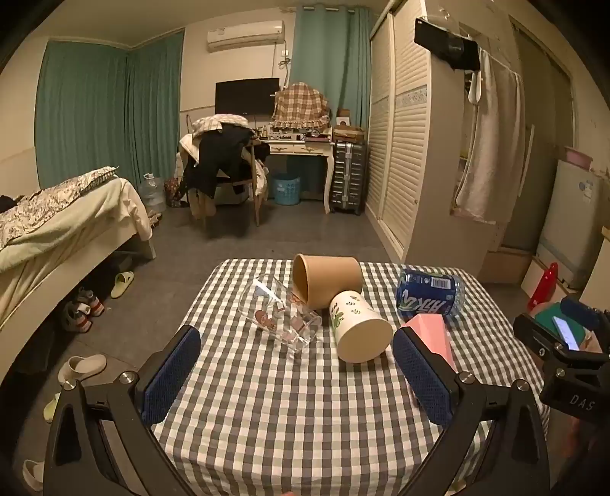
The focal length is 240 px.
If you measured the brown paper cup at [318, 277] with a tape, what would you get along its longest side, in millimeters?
Approximately 110 millimeters.
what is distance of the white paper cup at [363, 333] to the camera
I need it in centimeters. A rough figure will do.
Around 25 centimeters.
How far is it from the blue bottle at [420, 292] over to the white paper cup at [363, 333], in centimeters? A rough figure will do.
About 13 centimeters, straight-line.
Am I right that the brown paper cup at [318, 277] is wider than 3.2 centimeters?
yes
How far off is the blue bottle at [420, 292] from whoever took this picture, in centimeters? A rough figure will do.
31 centimeters from the camera.
